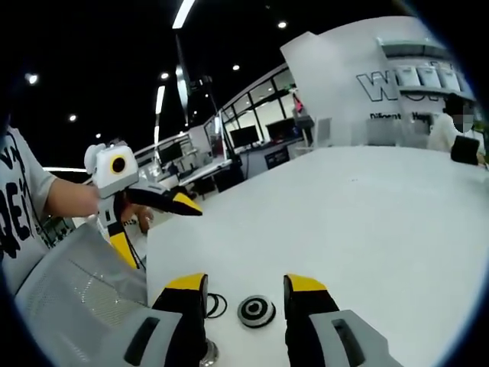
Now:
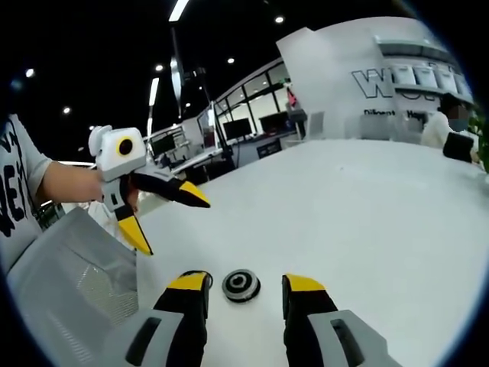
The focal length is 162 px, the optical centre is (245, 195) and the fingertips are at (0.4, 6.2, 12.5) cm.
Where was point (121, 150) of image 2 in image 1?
[114, 168]
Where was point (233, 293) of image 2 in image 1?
[249, 320]
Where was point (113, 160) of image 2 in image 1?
[107, 178]
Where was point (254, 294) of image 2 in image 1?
[269, 320]
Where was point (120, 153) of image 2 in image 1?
[113, 171]
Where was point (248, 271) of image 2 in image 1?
[263, 297]
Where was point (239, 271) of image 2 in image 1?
[254, 297]
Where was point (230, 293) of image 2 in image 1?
[245, 319]
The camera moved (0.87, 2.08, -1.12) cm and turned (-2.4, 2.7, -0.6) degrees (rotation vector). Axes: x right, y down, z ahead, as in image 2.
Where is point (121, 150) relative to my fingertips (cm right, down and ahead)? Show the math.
Same point in image 1: (114, 168)
Lens distortion: too large to triangulate
Estimated depth ≈ 16.5 cm
Right of the camera ≈ -16.9 cm
Down from the camera ≈ -6.1 cm
Offset = (right, down, depth) − fingertips = (-16.9, -6.1, 16.5) − (0.4, 6.2, 12.5) = (-17.3, -12.3, 4.0) cm
Between the fingers? no
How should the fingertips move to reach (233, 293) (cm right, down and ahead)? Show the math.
Same point in image 1: (249, 320)
Lens distortion: too large to triangulate
Estimated depth ≈ 15.2 cm
Right of the camera ≈ -1.3 cm
Down from the camera ≈ 10.7 cm
Offset = (right, down, depth) − fingertips = (-1.3, 10.7, 15.2) − (0.4, 6.2, 12.5) = (-1.7, 4.5, 2.7) cm
Between the fingers? no
